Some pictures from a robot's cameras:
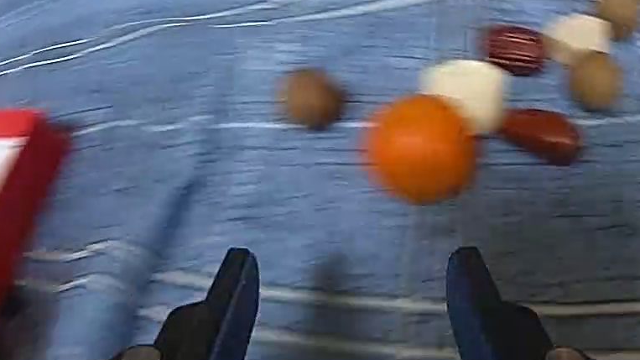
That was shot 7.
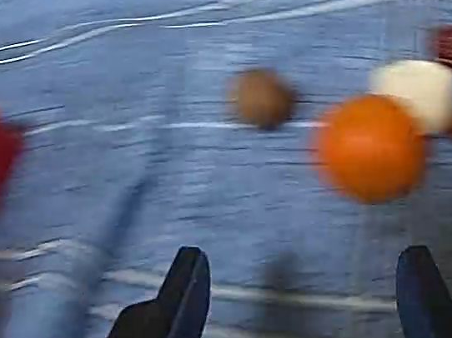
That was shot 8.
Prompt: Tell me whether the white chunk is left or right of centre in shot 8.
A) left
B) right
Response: B

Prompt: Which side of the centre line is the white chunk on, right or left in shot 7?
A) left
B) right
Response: B

